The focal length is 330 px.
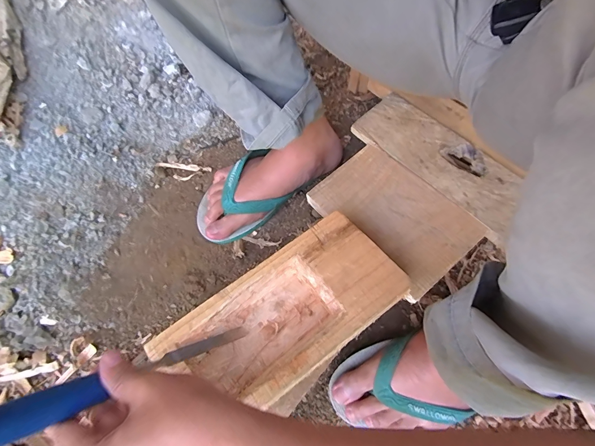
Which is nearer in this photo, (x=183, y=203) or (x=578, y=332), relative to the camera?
(x=578, y=332)

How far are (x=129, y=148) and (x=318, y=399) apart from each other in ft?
1.539

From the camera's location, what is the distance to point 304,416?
39.8cm

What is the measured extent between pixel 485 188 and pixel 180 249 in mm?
424

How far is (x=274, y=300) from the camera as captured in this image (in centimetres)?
38.7

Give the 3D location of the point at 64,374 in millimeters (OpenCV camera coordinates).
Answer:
(-281, 182, 402)

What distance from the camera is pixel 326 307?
367 mm

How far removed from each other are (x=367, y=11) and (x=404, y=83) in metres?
0.109

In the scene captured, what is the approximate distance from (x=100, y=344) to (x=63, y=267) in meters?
0.118

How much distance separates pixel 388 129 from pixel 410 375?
1.066 feet

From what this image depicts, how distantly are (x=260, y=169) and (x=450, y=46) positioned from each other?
270 mm

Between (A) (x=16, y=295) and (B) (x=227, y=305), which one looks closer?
(B) (x=227, y=305)

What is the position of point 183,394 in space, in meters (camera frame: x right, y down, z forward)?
(-0.072, 0.110, 0.213)

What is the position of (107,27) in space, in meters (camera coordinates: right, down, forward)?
(-0.320, -0.328, 0.561)

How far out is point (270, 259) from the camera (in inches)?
14.58

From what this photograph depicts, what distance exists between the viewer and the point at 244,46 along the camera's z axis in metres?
0.342

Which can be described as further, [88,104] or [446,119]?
[88,104]

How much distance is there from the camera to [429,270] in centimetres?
38.8

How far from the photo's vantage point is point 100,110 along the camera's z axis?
0.554 metres

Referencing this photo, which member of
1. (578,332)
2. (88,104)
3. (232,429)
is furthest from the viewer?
(88,104)

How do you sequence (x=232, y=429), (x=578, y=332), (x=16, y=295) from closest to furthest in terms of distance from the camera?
(x=578, y=332) < (x=232, y=429) < (x=16, y=295)

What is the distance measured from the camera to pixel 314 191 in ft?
1.467

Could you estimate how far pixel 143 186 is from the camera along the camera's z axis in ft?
1.683
